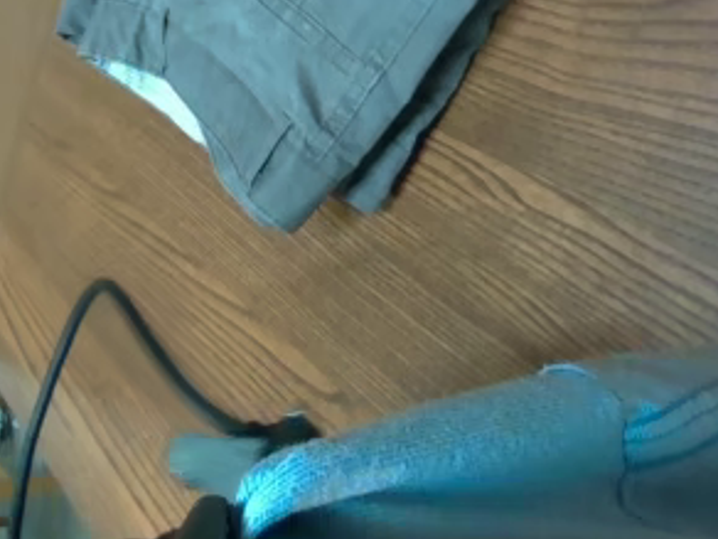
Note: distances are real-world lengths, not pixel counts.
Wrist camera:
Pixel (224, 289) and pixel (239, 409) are 8.3 centimeters apart.
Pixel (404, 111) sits 42.6 centimeters from the camera.
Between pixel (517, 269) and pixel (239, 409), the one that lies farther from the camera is pixel (239, 409).
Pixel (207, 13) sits 47.4 centimeters from the camera.
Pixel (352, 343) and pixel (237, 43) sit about 18.7 centimeters from each other.
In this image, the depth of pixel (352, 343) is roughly 47.7 centimeters.
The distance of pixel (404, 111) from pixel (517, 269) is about 10.0 centimeters.
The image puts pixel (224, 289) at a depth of 54.9 centimeters.
